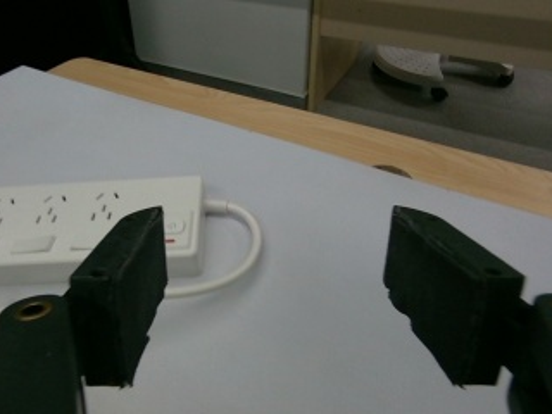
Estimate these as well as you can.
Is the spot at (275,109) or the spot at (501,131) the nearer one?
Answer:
the spot at (275,109)
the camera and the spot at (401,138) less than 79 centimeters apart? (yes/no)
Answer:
yes
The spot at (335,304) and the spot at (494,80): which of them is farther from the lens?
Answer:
the spot at (494,80)
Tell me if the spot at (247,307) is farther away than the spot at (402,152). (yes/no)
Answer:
no
